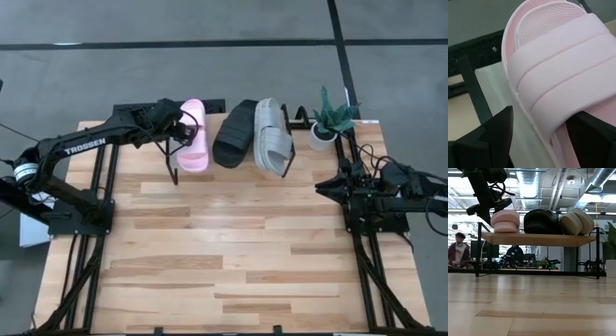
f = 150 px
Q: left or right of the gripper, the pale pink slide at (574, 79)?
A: right
